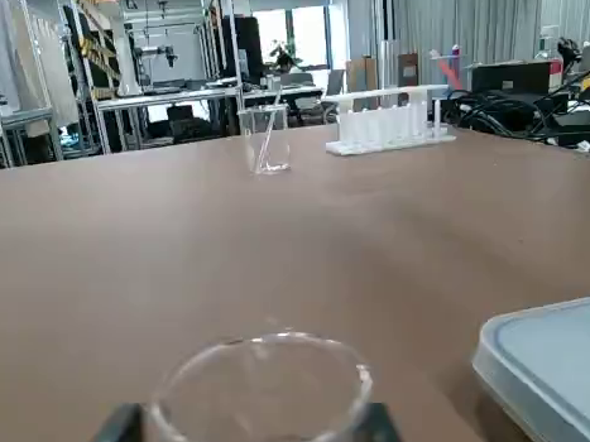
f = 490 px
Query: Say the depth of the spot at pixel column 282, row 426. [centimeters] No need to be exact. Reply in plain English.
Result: The spot at pixel column 282, row 426 is at a depth of 16 cm.
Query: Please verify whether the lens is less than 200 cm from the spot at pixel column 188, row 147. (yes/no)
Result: Yes
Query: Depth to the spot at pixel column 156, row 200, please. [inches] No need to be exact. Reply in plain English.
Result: The range from the camera to the spot at pixel column 156, row 200 is 27 in.
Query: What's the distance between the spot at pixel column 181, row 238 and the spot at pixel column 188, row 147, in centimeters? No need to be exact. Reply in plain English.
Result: The real-world distance between the spot at pixel column 181, row 238 and the spot at pixel column 188, row 147 is approximately 71 cm.
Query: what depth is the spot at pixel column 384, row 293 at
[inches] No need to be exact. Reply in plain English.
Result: Seen from the camera, the spot at pixel column 384, row 293 lies at a depth of 13 in.
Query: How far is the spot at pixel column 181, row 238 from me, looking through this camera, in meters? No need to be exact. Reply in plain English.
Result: The distance between the lens and the spot at pixel column 181, row 238 is 0.50 m.
